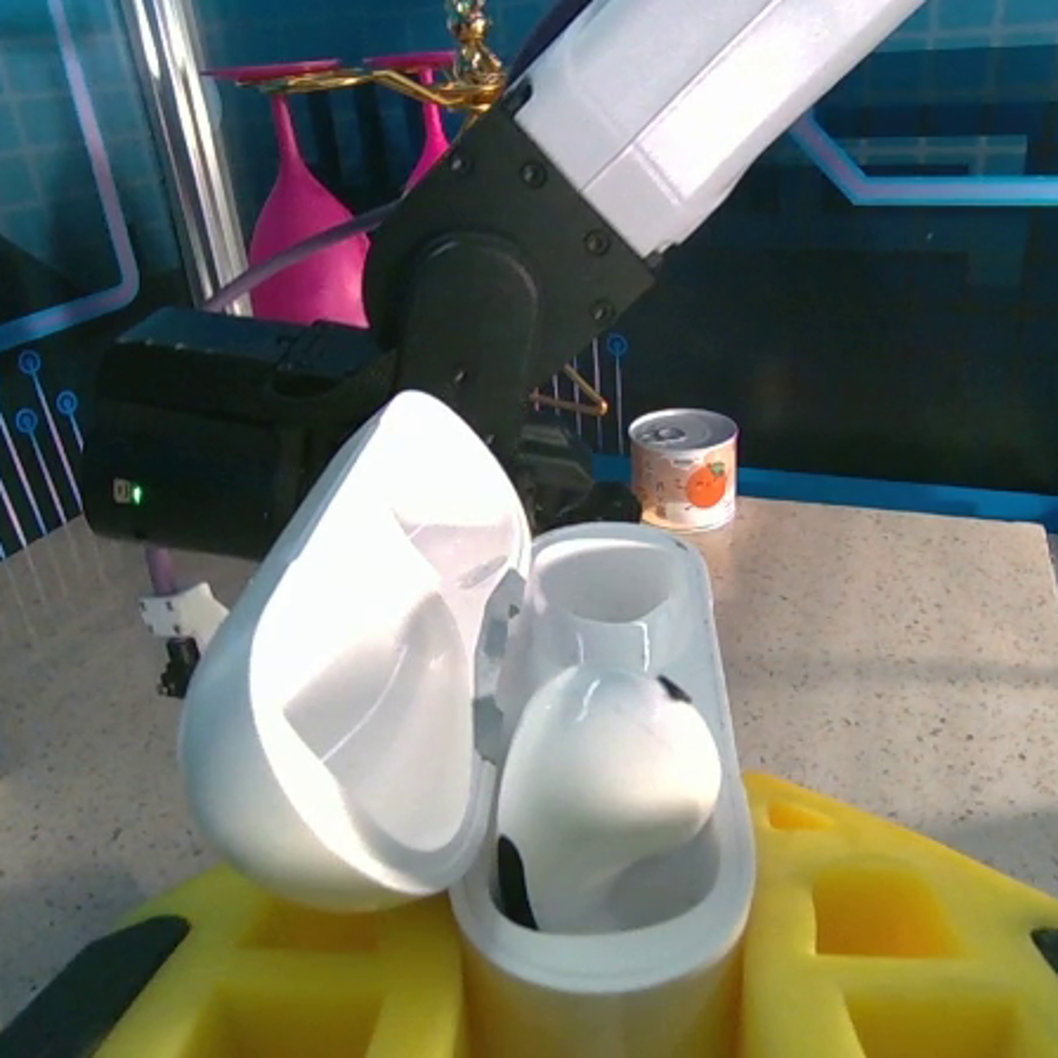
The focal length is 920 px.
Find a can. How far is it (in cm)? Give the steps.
Location: (683, 449)
Edge pixels: (634, 469), (735, 469)
Apparent span = 735 - 634 = 101 px
Actual span ≈ 6.9 cm
Distance from the camera = focal length * actual span / apparent span = 920 * 6.9 / 101 = 62.9 cm
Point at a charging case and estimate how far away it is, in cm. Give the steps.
Location: (364, 681)
Edge pixels: (252, 578), (747, 908)
Apparent span = sqrt((747 - 252)^2 + (908 - 578)^2) = 595 px
Actual span ≈ 4.5 cm
Distance from the camera = focal length * actual span / apparent span = 920 * 4.5 / 595 = 7.0 cm
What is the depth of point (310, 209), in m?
0.510
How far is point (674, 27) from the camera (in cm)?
21.1
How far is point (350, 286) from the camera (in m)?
0.527
